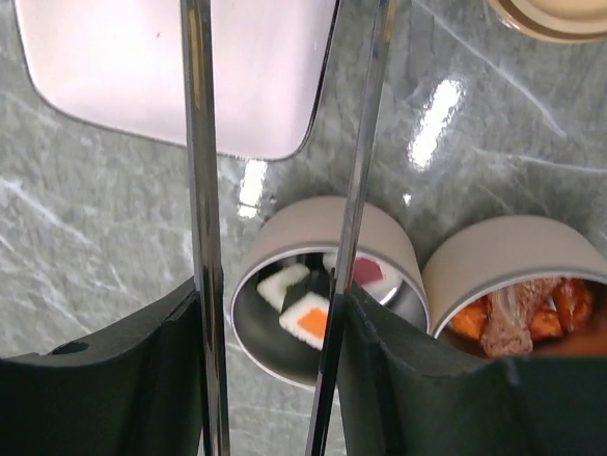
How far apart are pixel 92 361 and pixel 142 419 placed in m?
0.02

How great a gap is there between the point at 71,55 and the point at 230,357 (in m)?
0.26

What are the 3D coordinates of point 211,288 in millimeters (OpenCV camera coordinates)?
(-28, 18, 122)

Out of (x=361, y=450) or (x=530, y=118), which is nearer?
(x=361, y=450)

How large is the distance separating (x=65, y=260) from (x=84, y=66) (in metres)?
0.17

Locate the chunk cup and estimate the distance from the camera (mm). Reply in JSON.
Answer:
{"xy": [500, 250], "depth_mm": 225}

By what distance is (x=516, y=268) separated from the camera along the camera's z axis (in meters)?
0.21

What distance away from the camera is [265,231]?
255mm

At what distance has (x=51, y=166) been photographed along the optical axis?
27.3 centimetres

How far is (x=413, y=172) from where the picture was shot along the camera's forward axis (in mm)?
250

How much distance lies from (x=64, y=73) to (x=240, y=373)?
0.905 ft

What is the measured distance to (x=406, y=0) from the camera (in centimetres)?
20.2

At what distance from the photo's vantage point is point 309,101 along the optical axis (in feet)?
0.67

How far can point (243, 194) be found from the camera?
270 mm

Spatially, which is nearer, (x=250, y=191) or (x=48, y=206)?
(x=250, y=191)

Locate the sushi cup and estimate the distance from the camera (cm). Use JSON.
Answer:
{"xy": [304, 224], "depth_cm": 22.7}

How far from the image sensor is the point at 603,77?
212 mm

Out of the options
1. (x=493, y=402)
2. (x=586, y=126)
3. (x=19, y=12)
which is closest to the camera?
(x=493, y=402)

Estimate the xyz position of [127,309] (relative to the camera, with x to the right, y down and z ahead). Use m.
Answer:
(-0.150, 0.069, 0.340)
